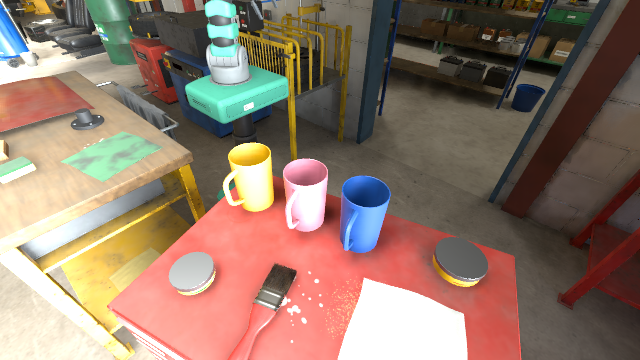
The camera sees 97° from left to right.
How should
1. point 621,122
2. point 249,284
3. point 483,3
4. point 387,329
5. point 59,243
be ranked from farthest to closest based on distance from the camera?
point 483,3, point 621,122, point 59,243, point 249,284, point 387,329

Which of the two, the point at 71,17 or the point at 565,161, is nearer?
the point at 565,161

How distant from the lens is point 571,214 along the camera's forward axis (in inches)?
71.52

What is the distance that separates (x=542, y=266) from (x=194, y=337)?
1.989 metres

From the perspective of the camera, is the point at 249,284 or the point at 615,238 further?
the point at 615,238

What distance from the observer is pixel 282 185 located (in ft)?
2.677

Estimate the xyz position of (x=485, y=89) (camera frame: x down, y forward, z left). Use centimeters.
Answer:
(-108.4, 338.7, -198.1)

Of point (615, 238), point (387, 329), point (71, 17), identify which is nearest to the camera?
point (387, 329)

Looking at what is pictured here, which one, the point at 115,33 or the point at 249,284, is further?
the point at 115,33

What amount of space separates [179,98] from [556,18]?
488.8cm

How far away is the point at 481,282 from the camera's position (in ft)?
1.946

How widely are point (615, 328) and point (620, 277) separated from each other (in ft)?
0.871

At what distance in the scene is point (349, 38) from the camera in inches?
84.02

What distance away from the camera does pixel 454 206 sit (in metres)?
2.082

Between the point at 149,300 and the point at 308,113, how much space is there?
2597 millimetres

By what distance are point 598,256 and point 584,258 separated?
0.984 ft

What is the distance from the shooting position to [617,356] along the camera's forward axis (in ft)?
4.383

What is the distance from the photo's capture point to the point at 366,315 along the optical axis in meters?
0.534

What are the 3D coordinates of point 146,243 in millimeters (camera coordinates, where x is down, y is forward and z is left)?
(340, 1515, 929)

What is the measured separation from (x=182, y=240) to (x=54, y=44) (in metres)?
6.611

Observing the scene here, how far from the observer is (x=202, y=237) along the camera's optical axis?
0.668 m

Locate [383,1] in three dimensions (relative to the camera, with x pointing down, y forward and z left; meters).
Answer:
(-1.259, 1.996, -0.448)

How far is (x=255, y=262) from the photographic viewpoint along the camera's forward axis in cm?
61.9
